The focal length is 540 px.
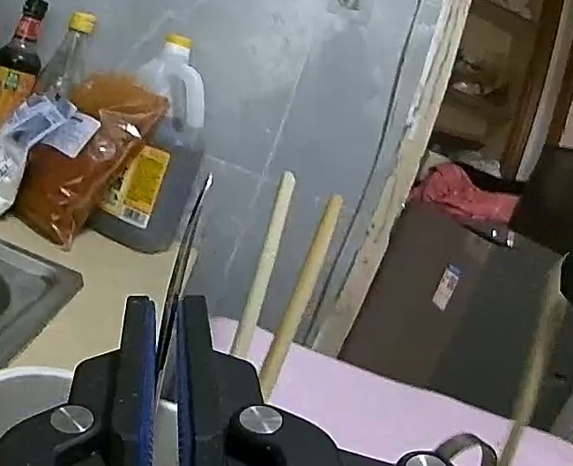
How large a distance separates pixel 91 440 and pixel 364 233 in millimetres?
679

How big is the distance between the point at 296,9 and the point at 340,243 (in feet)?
1.028

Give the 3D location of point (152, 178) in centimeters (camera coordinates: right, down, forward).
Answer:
(-15.0, -6.0, 59.2)

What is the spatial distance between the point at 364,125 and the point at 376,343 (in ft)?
2.999

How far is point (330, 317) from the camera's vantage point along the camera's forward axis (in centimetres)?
76.7

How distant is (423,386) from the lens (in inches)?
47.20

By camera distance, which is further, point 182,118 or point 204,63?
point 204,63

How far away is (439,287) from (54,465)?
4.219 feet

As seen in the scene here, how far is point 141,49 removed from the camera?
655 mm

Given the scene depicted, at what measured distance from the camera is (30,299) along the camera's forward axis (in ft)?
1.323

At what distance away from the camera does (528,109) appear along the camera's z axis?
191.9cm

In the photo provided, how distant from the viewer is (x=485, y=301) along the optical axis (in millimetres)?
1158

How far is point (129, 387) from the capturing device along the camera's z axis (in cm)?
8.8

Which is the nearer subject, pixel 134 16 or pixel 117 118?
pixel 117 118

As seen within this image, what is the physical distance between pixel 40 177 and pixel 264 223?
0.984ft

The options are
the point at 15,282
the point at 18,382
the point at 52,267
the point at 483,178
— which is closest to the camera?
the point at 18,382

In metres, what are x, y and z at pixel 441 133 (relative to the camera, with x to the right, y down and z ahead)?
(0.603, -0.359, 1.999)

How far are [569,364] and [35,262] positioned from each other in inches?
51.33

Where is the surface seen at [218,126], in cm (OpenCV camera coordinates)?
(-8.7, -13.6, 68.5)

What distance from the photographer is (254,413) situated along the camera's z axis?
8.4 cm

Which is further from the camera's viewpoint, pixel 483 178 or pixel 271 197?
pixel 483 178

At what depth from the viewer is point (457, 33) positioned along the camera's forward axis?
0.704 m

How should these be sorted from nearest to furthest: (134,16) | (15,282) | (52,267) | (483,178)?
(15,282) < (52,267) < (134,16) < (483,178)
